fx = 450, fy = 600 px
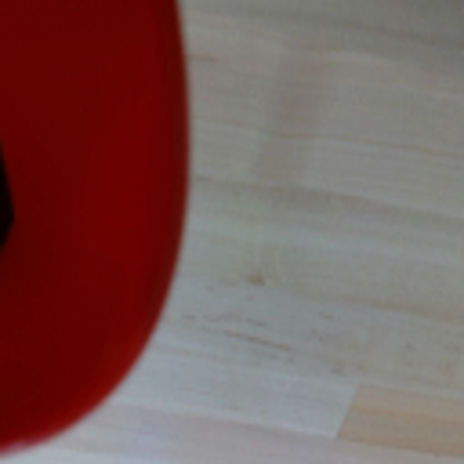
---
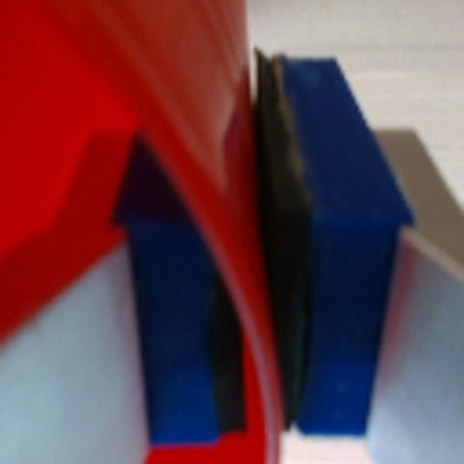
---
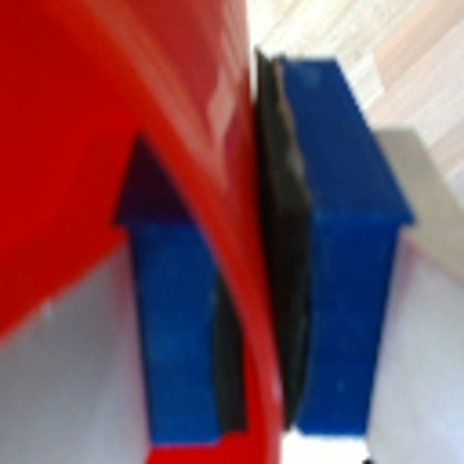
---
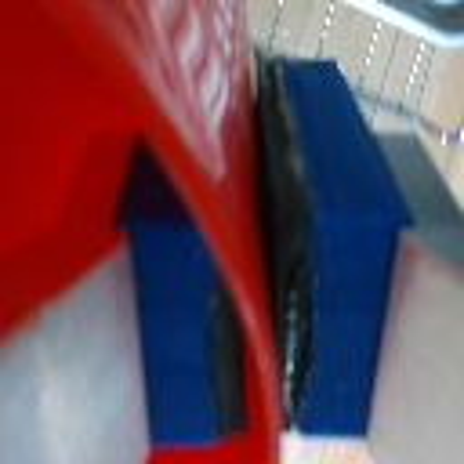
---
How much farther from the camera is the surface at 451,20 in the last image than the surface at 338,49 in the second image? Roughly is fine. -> 0.15 m
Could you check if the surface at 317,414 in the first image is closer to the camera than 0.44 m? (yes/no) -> yes
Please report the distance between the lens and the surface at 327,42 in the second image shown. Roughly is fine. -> 0.14 m
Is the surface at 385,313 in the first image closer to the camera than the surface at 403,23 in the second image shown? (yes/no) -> no
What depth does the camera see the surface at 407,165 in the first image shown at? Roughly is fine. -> 0.14 m
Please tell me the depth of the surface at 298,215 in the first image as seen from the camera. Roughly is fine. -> 0.15 m
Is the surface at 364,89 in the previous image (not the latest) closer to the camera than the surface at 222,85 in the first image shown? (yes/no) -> no
